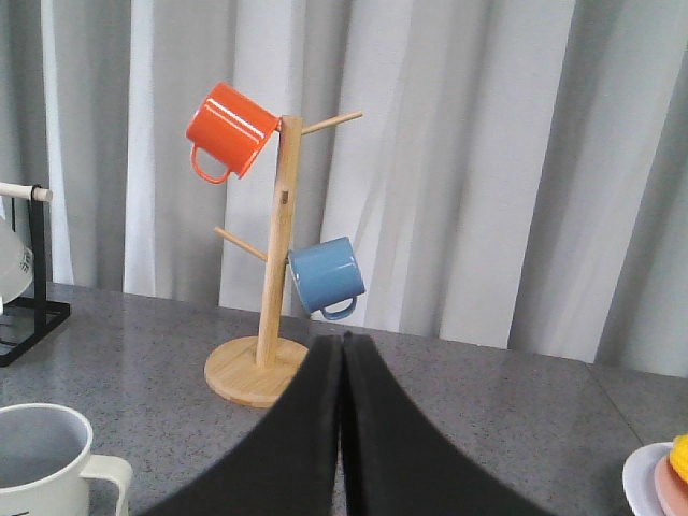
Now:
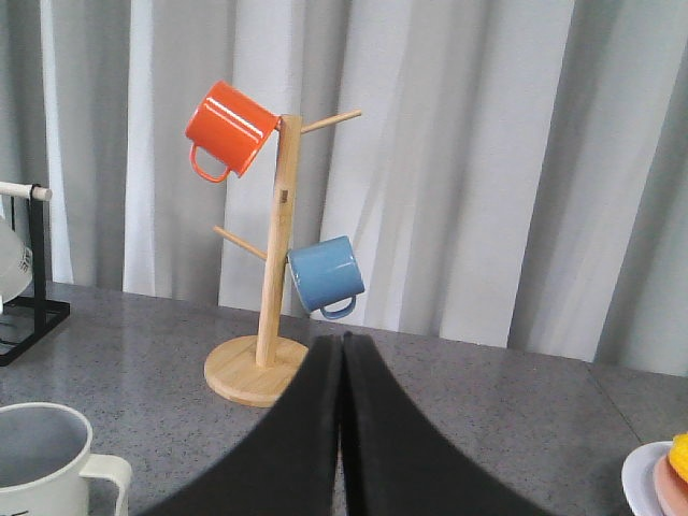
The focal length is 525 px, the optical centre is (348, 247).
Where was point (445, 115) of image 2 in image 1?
[445, 116]
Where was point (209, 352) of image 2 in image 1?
[209, 352]
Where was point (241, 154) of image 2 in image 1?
[242, 155]
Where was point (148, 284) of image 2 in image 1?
[149, 285]
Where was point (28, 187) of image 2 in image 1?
[29, 188]
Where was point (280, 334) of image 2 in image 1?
[280, 335]
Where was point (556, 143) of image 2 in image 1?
[556, 144]
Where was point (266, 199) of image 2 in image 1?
[266, 200]
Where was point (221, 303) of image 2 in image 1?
[222, 304]
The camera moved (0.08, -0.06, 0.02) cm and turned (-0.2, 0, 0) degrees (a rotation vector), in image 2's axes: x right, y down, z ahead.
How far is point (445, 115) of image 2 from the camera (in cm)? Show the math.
Same point in image 1: (445, 116)
Lens distortion: small
Without the rotation = (445, 116) rotated by (0.2, 0, 0) degrees = (445, 114)
Parallax in y = 114 - 115 = -1 px, too small to triangulate
Depth ≈ 65.9 cm
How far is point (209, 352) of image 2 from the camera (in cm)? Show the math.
Same point in image 1: (209, 352)
Lens distortion: small
Without the rotation = (209, 352) rotated by (0.2, 0, 0) degrees = (209, 350)
Parallax in y = 350 - 352 = -2 px, too small to triangulate
Depth ≈ 62.1 cm
